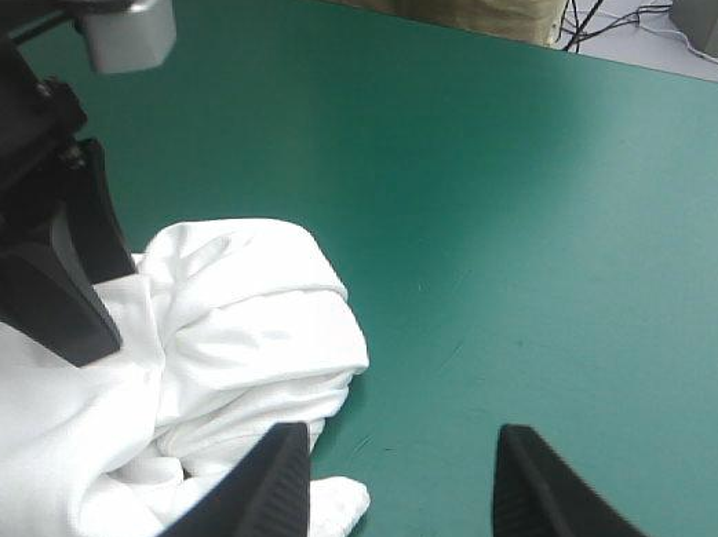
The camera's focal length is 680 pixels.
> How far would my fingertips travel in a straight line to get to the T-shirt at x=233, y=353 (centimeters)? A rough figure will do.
About 22 cm.
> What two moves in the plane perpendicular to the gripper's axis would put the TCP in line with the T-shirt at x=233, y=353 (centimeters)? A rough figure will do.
Left 8 cm / down 7 cm.
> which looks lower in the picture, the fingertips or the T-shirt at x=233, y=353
The fingertips.
